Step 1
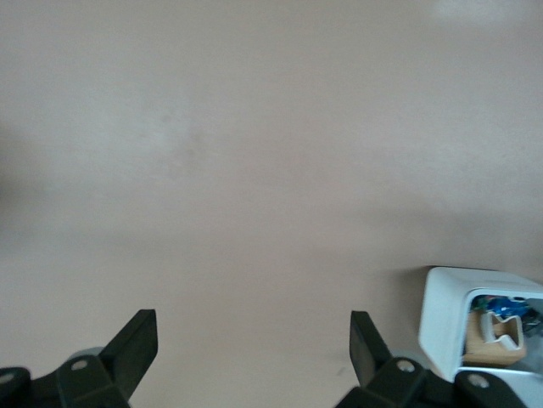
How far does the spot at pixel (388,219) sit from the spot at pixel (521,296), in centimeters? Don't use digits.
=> twenty centimetres
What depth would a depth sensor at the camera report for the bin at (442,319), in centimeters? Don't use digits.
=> forty-six centimetres
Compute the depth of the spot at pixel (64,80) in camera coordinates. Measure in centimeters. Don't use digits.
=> fifty centimetres
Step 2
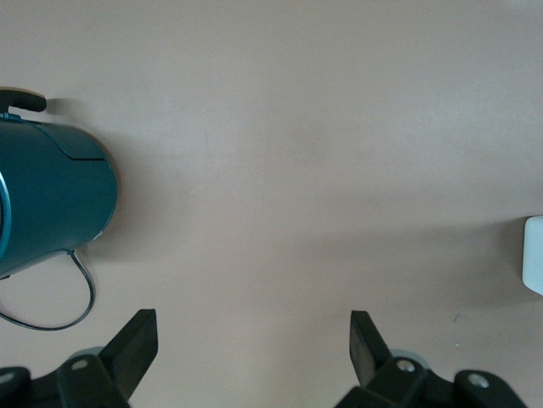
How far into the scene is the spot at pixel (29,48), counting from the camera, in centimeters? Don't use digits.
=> fifty-eight centimetres
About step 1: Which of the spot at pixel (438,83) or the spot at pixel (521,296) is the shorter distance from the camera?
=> the spot at pixel (521,296)
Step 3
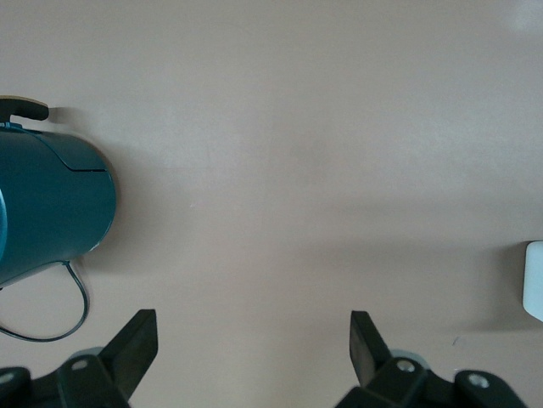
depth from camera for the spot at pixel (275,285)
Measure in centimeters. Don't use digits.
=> sixty-two centimetres
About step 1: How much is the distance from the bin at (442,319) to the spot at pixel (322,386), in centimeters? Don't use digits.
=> twenty-four centimetres
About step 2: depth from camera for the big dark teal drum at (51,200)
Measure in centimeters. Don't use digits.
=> forty-three centimetres
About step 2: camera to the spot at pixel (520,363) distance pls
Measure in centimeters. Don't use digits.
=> sixty-six centimetres
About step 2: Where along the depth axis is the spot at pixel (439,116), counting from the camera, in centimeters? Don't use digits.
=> fifty-nine centimetres
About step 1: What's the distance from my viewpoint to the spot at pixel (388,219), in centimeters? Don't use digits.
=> fifty-two centimetres
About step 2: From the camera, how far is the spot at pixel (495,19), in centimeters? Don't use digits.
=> fifty-seven centimetres
